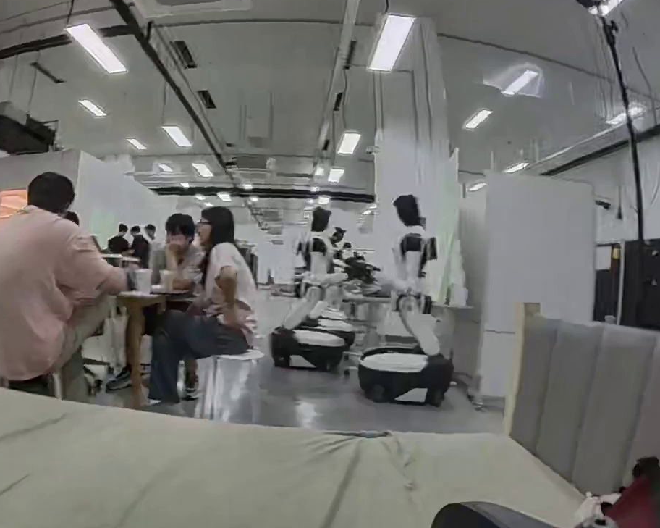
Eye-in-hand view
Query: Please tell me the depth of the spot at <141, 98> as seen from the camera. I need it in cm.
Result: 715.2 cm
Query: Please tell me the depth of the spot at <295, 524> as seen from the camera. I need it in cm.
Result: 58.0 cm
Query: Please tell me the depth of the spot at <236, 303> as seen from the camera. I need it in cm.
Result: 199.9 cm
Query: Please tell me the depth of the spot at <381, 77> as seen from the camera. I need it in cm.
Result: 612.4 cm
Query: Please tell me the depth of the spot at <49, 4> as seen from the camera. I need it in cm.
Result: 434.9 cm
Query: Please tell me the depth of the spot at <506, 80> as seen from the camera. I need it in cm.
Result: 691.6 cm
